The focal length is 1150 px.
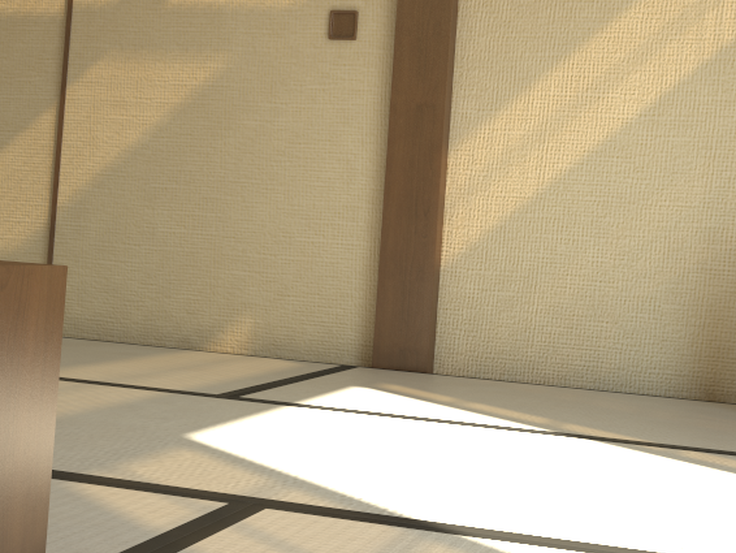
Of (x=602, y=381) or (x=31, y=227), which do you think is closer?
(x=602, y=381)

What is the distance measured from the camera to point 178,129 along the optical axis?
162 inches

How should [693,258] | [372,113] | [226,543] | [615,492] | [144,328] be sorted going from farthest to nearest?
[144,328] → [372,113] → [693,258] → [615,492] → [226,543]

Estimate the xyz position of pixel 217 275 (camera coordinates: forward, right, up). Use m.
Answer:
(4.06, -0.52, 0.01)

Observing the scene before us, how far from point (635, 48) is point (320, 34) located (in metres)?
1.07

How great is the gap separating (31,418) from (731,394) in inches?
107

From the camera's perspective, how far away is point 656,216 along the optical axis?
3.58 meters

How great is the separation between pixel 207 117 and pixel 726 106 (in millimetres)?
1768

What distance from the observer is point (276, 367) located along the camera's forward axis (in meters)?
3.60

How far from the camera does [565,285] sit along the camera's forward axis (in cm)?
367

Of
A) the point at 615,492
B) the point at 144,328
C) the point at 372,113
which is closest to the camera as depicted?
the point at 615,492

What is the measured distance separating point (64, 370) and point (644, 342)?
1739mm

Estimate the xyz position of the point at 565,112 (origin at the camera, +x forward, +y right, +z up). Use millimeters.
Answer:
(3670, 635, 528)

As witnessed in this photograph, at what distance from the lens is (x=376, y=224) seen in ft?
12.7

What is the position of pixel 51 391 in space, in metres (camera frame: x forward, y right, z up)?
(1.27, -0.34, -0.12)

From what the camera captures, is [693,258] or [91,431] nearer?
[91,431]

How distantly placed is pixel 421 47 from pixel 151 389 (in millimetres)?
1498

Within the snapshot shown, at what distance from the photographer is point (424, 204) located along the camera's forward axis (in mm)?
3740

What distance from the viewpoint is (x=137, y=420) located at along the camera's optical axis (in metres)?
2.43

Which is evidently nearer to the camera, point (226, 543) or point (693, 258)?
point (226, 543)

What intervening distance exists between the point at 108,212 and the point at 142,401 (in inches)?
63.9

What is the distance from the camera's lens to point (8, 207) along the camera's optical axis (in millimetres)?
4353

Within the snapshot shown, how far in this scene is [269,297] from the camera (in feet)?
13.1
